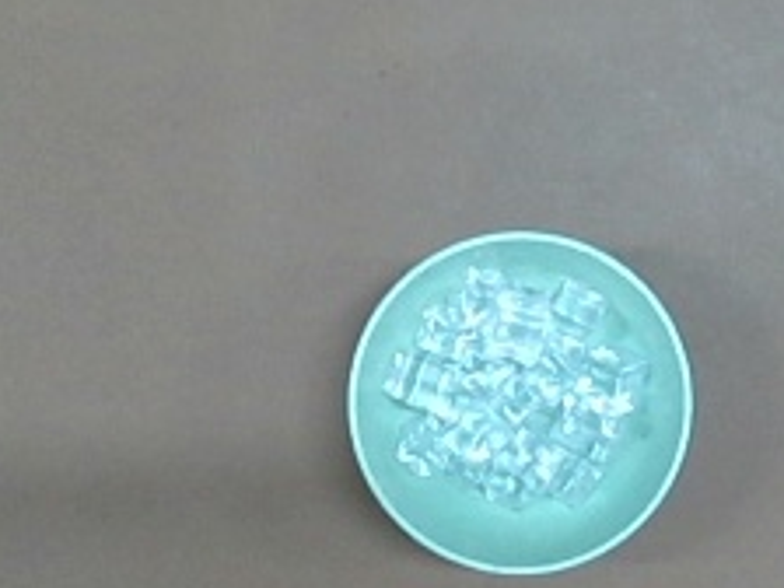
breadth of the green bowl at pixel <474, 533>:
0.14 metres.
